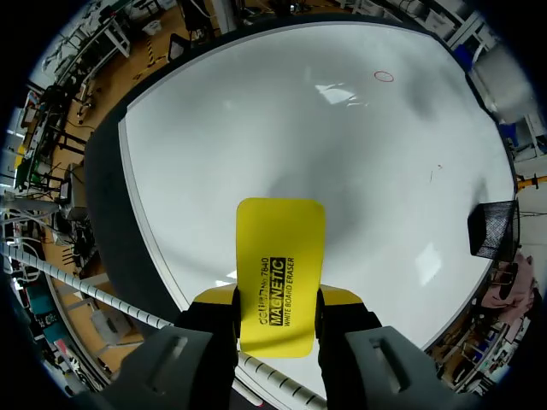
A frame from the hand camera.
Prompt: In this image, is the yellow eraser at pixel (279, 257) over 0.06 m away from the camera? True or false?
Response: true

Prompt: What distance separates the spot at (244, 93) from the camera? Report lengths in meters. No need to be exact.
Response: About 0.17 m.

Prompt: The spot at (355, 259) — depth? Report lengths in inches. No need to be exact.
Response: 6 in, roughly.

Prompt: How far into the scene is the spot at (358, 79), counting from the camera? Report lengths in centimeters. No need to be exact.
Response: It's about 17 cm away.

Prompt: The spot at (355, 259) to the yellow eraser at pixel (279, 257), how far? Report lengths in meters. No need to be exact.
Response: Looks like 0.11 m.

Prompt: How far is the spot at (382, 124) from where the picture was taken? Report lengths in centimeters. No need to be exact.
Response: About 17 cm.

